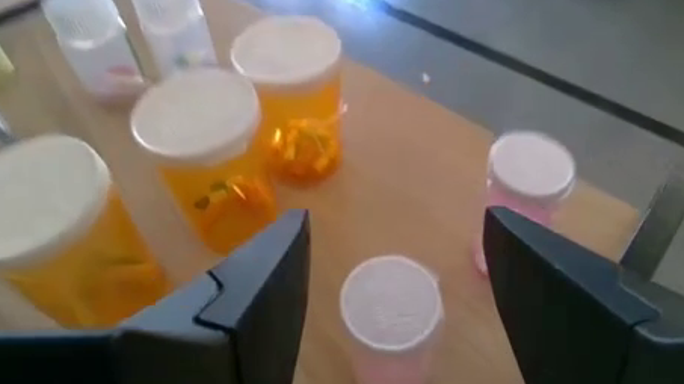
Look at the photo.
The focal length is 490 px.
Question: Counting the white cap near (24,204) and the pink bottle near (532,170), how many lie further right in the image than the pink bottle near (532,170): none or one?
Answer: None

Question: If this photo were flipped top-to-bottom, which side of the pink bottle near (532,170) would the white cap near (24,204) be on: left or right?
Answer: Left

